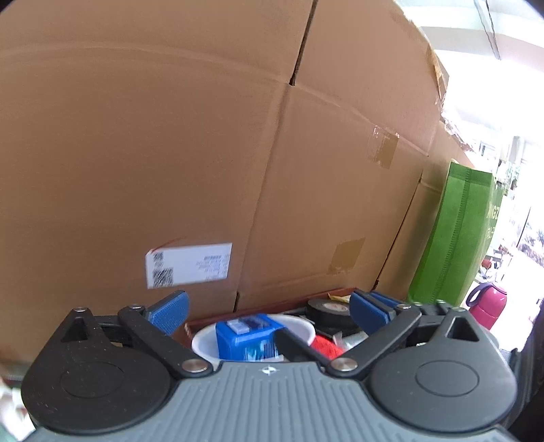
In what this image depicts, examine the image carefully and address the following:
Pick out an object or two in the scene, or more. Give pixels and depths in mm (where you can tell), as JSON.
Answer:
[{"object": "white cup", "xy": [302, 332]}, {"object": "green bag", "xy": [452, 238], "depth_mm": 375}, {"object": "white label", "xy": [189, 265], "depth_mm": 212}, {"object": "black tape roll", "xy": [328, 311], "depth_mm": 284}, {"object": "blue box", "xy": [246, 342]}, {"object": "large cardboard box", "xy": [169, 153], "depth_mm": 159}]

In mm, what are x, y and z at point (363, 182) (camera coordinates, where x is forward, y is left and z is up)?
(288, -116, 59)

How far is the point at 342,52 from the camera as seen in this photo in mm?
183

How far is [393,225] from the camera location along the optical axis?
39.1 cm

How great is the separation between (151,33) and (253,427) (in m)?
0.190

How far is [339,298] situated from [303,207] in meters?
0.172

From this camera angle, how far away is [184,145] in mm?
162

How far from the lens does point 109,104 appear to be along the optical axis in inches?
4.74

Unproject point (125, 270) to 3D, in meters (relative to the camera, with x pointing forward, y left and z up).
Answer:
(0.181, 0.116, -0.033)

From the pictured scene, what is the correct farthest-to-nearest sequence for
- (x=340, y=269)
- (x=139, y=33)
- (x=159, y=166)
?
(x=340, y=269)
(x=159, y=166)
(x=139, y=33)

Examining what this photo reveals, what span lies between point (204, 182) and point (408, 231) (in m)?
0.409

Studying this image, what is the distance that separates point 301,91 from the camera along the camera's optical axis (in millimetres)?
185

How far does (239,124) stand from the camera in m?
0.175

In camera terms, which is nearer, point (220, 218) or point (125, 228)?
point (125, 228)

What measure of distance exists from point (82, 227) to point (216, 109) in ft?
0.420

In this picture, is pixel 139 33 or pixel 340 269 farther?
pixel 340 269

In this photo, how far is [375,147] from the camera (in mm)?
269

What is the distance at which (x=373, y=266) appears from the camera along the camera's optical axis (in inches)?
16.50
